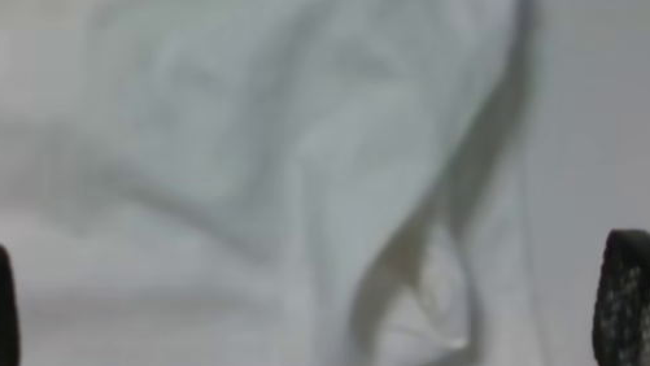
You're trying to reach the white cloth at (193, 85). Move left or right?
Left
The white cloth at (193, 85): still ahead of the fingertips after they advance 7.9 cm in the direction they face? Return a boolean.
True
